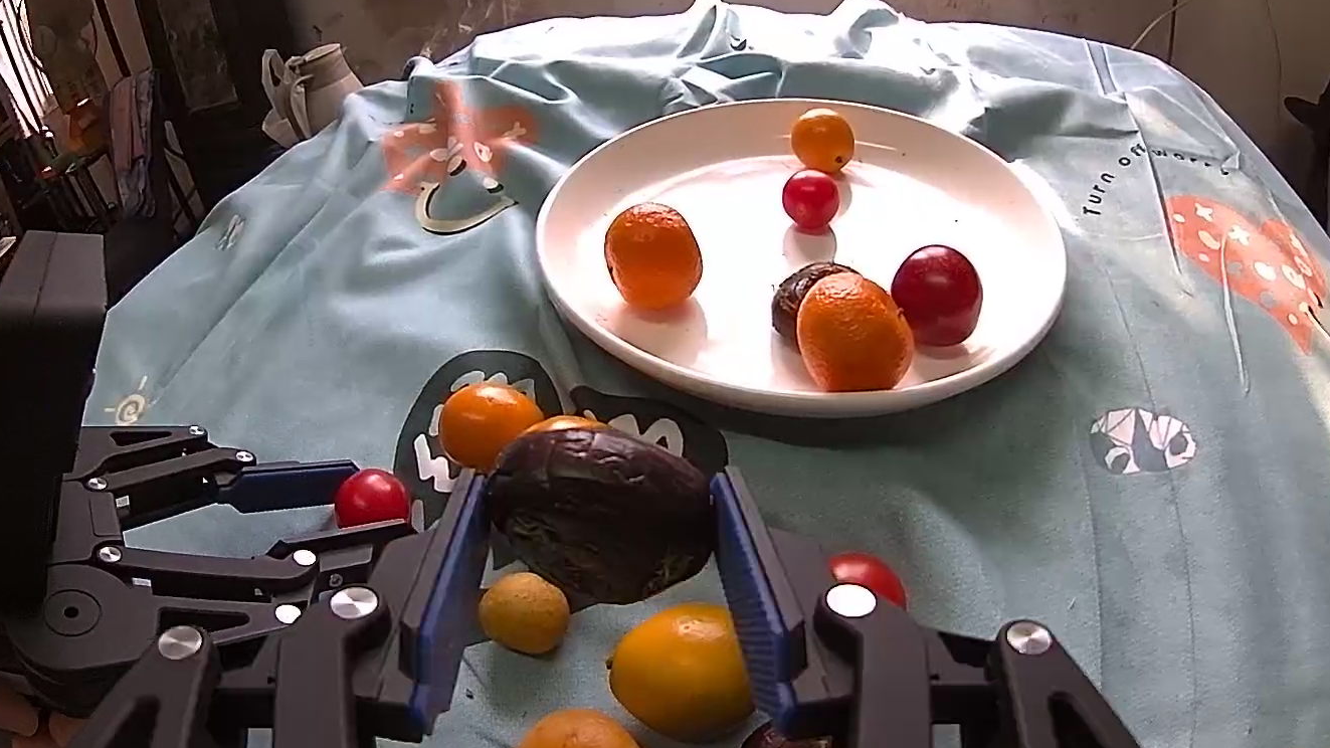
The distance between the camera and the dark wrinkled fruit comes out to 103 mm.
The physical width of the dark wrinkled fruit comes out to 41 mm.
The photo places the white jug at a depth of 960 mm.
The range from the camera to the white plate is 267 mm.
